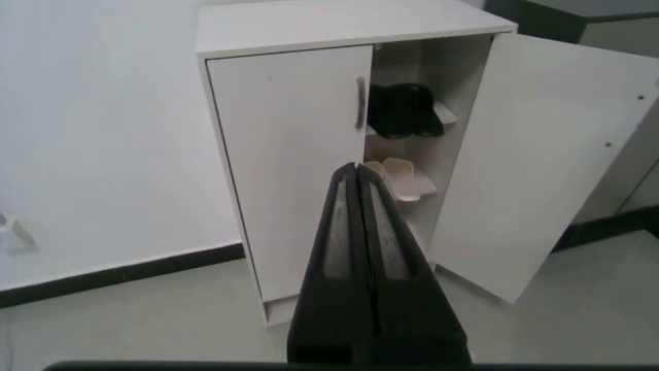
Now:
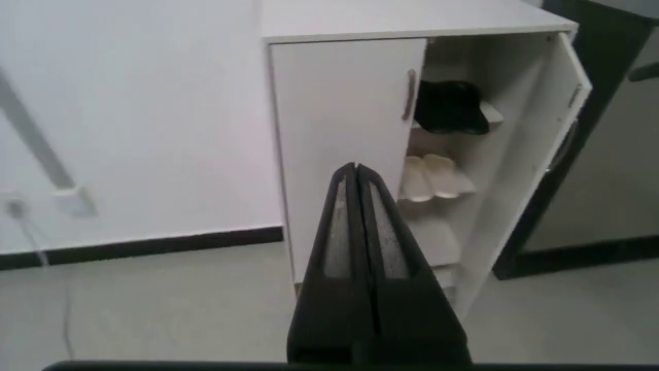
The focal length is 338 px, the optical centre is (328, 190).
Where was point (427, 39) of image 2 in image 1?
[373, 46]
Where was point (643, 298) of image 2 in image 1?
[598, 278]
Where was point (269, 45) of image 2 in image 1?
[205, 61]
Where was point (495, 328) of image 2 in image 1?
[467, 324]
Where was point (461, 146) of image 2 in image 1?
[419, 149]
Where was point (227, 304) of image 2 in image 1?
[193, 331]
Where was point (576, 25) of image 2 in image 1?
[515, 25]
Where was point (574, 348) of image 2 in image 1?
[541, 335]
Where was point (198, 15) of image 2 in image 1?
[131, 29]
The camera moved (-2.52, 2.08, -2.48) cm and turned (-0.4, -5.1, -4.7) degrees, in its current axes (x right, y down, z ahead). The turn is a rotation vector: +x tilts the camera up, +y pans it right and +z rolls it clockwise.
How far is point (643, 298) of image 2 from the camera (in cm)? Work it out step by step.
Same point in image 1: (598, 278)
Lens distortion: small
Corrected for the turn = (598, 278) rotated by (0.4, 5.1, 4.7) degrees = (642, 307)
Parallax in y = 307 - 298 = 9 px, too small to triangulate
Depth by eye ≈ 109.4 cm
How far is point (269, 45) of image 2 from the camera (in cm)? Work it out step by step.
Same point in image 1: (205, 61)
Lens distortion: small
Corrected for the turn = (205, 61) rotated by (0.4, 5.1, 4.7) degrees = (248, 54)
Parallax in x = 248 - 269 = -21 px
Pixels from centre = 248 - 328 = -80 px
Depth = (focal length * move right - pixels from centre * move ahead) / parallax = (338 * (-2.52) - (-80) * (-2.48)) / (-21) = (-851.76 - 198.4) / (-21) = -1050.16 / (-21) = 50.0 cm
